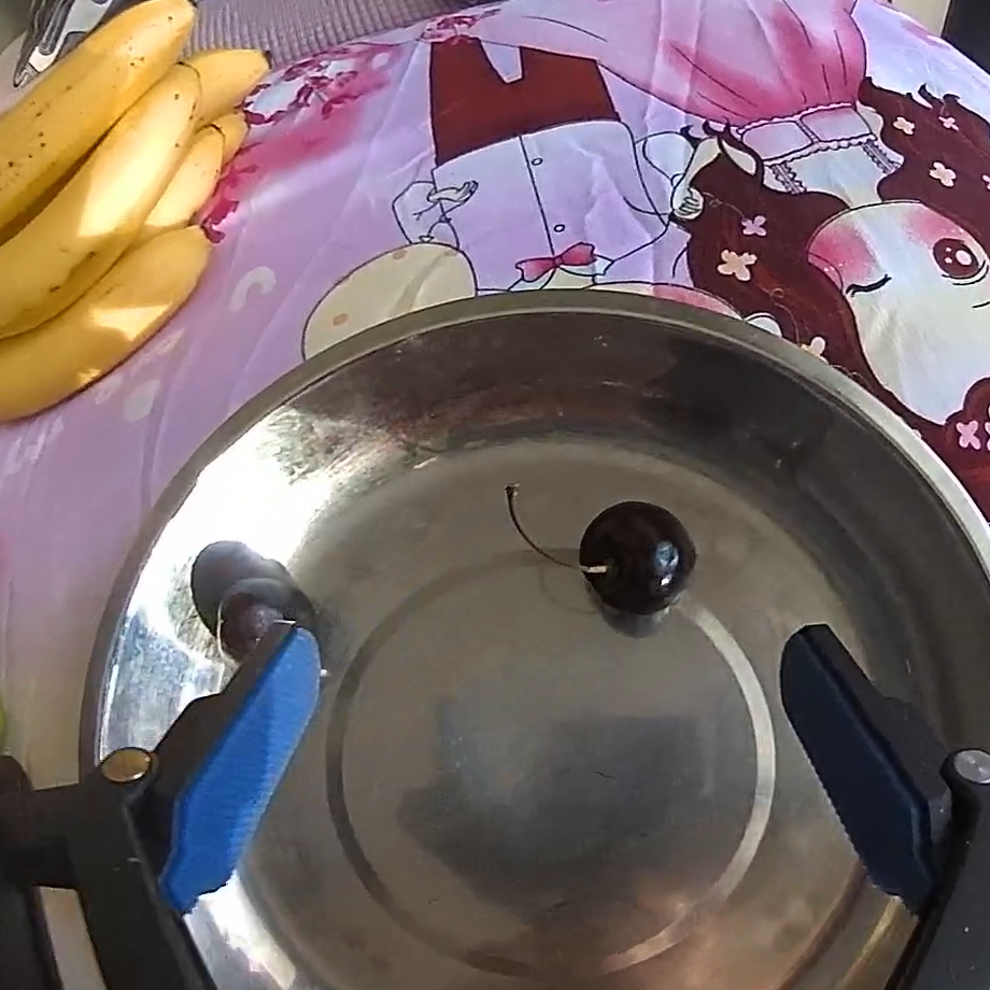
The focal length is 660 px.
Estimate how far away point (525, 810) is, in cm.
14.8
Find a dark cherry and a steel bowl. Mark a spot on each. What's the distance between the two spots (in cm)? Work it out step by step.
Dark cherry: at (636, 549), depth ≈ 15.1 cm
Steel bowl: at (552, 840), depth ≈ 14.3 cm
Offset across the image ≈ 7.6 cm
Depth offset = 15.1 - 14.3 = 0.8 cm
Total distance = √(offset across the image² + depth offset²) = √(7.6² + 0.8²) = 7.6 cm
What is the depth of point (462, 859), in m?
0.14
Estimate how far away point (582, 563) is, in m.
0.16
